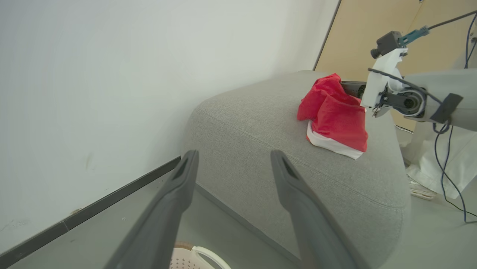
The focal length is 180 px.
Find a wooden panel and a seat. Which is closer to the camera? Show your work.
Wooden panel: pixel (365, 33), depth ≈ 118.5 cm
Seat: pixel (261, 142), depth ≈ 38.2 cm
Compare the depths: 38.2 < 118.5
Closer: seat
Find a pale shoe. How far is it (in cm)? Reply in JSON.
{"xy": [421, 190], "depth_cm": 78.2}
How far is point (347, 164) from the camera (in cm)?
33.3
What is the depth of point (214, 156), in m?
0.435
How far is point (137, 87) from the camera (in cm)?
43.9
